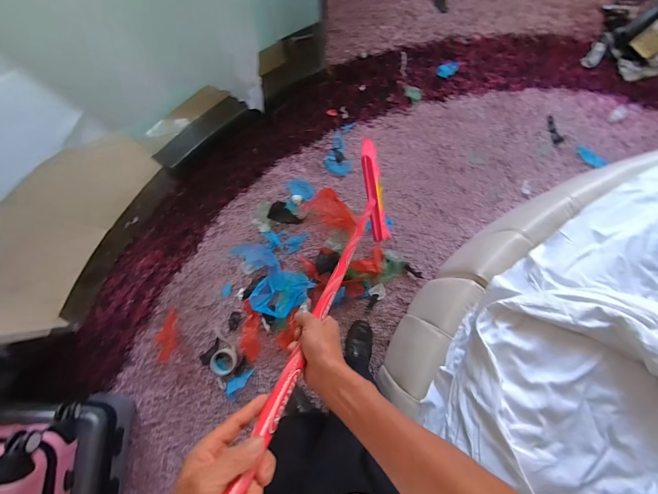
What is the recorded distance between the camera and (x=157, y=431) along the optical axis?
111.5 centimetres

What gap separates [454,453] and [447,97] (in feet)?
4.285

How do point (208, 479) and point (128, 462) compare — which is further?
point (128, 462)

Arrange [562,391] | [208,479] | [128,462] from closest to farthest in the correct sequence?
[208,479] → [562,391] → [128,462]

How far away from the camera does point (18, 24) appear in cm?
47.9

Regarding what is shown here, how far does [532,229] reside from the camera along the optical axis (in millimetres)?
841

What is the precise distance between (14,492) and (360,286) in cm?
104.0

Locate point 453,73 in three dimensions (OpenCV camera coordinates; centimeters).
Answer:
(51.0, -71.3, 126.0)

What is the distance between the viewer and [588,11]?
3.950 feet

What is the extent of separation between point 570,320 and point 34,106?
1096mm

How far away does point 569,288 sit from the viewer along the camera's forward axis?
2.211ft

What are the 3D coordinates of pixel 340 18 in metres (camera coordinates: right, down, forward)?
(0.046, -0.939, 1.263)

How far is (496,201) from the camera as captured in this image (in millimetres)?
1202

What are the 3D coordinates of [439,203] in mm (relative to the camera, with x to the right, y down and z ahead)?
(432, -170, 1201)

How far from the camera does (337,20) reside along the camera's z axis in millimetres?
1264

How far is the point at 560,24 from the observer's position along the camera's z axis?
1251 mm

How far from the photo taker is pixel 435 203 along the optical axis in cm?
120.2

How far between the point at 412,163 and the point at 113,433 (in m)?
1.410

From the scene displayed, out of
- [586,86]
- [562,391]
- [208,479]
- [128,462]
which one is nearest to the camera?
[208,479]

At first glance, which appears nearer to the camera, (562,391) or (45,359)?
(562,391)

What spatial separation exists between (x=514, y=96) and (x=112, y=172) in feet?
5.117

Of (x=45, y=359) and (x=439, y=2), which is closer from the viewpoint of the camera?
(x=45, y=359)

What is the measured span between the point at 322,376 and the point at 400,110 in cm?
116.5
